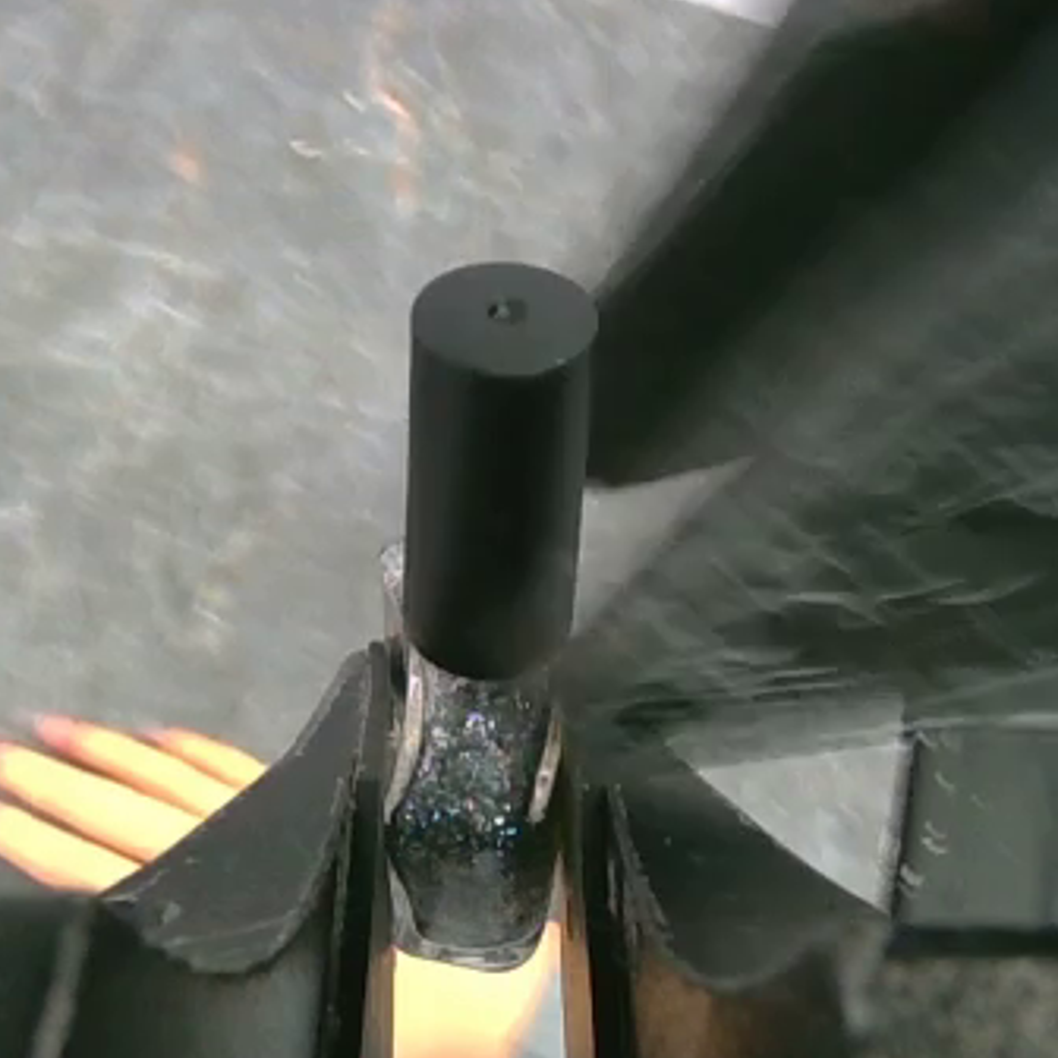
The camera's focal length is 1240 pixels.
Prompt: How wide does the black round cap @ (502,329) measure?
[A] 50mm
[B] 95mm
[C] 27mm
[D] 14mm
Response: D

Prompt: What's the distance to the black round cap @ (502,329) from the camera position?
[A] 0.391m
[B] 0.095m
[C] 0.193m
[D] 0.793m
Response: B

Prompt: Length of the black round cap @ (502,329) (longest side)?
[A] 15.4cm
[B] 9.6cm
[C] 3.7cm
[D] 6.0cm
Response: C

